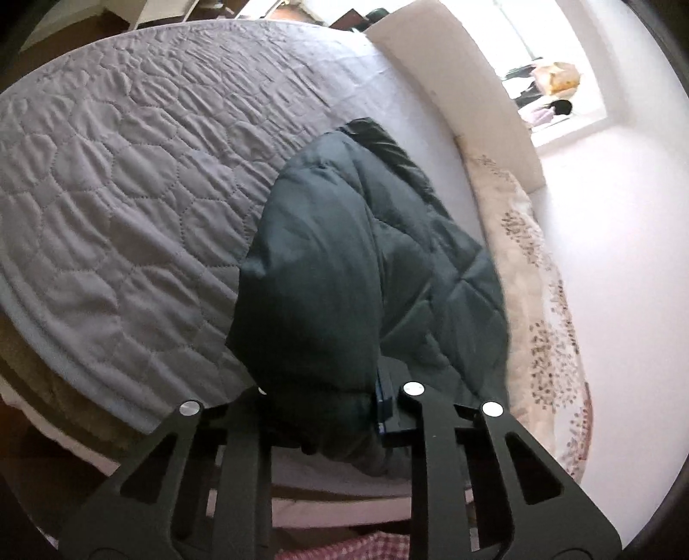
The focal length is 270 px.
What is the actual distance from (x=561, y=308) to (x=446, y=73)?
1.594 meters

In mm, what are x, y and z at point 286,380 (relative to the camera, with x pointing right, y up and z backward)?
(-17, -33, -77)

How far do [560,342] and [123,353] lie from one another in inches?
47.45

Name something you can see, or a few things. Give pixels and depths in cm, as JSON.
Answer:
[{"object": "bed", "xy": [129, 181], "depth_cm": 12.1}]

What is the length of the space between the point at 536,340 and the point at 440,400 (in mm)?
926

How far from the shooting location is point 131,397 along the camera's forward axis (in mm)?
93

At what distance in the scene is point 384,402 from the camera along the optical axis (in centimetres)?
7.7

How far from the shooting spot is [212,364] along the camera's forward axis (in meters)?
0.134

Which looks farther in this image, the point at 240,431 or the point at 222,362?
the point at 222,362

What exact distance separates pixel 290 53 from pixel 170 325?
477 millimetres

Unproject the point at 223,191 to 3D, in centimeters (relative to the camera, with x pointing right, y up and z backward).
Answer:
(-8.9, 6.4, -17.7)

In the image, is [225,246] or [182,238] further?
[225,246]

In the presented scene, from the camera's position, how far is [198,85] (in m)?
0.183

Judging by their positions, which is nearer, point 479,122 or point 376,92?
point 376,92

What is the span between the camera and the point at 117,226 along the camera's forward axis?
0.110 metres

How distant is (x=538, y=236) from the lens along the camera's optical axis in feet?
3.397

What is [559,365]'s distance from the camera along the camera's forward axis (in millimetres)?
678

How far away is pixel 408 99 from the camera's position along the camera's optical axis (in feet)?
2.952
